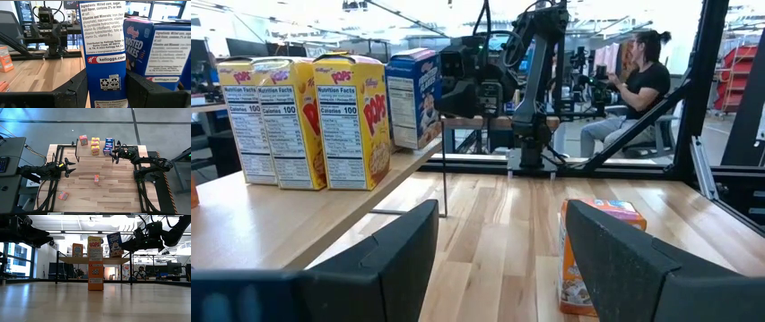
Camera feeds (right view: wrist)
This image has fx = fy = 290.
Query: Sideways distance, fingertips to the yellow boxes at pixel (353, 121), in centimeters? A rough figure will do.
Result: 12 to the left
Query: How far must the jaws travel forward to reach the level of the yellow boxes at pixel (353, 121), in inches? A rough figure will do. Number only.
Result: 6
